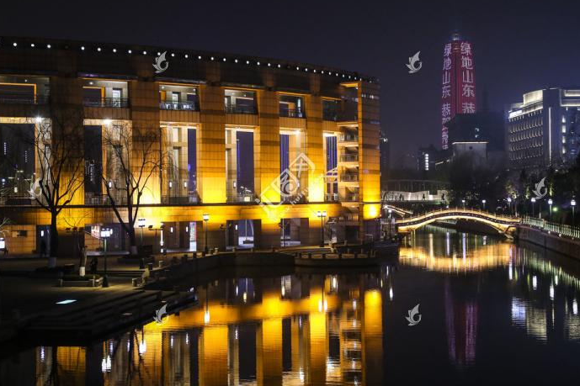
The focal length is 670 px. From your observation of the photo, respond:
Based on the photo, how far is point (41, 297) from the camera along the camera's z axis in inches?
1252

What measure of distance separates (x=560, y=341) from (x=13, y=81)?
41660mm

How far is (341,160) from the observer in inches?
2622

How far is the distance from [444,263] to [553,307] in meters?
22.2

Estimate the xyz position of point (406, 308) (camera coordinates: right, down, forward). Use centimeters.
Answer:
(608, 604, 3537)

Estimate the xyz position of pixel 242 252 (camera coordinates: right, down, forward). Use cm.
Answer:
(-370, 468, 5288)

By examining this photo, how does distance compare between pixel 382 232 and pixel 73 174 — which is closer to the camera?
pixel 73 174

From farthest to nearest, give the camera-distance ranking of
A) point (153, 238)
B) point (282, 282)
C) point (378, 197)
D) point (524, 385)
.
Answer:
point (378, 197)
point (153, 238)
point (282, 282)
point (524, 385)

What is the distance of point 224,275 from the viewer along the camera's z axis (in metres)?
48.3

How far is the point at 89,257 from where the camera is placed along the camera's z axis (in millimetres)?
49325

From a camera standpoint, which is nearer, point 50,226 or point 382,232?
point 50,226

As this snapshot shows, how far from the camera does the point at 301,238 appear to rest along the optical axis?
61.4 m

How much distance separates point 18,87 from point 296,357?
37.1 m

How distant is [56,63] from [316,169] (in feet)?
79.4

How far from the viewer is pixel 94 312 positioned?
94.5 feet

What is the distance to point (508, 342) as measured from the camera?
27.0 m

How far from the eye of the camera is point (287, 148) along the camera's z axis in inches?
2850

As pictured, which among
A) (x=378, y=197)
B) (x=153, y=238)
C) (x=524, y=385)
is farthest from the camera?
(x=378, y=197)

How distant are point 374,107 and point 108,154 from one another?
89.1 ft

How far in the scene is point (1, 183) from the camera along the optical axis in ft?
159

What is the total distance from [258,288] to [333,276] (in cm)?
761

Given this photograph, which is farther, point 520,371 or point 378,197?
point 378,197

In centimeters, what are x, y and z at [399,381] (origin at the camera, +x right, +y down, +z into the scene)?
(346, 596, 2137)
